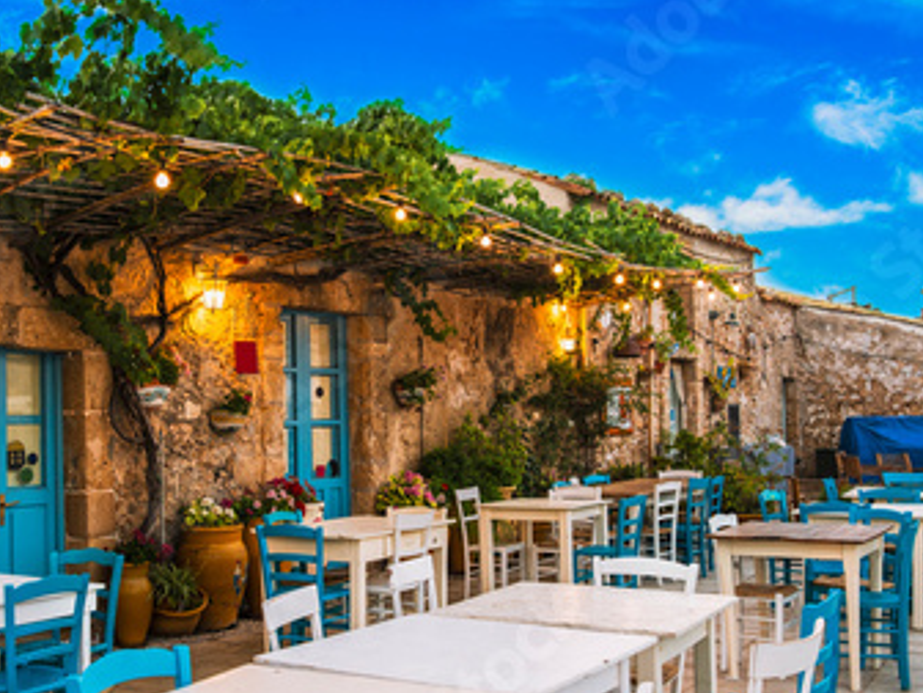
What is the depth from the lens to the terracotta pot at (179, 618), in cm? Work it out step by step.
Opposite edges: (151, 619), (206, 607)
True size across the view ~ 35.5 cm
Size in pixels = sqrt((206 - 151)**2 + (619 - 607)**2) = 56 px
Focal length ~ 1070 px
Depth = focal length * true size / size in pixels = 1070 * 35.5 / 56 = 678.3 cm
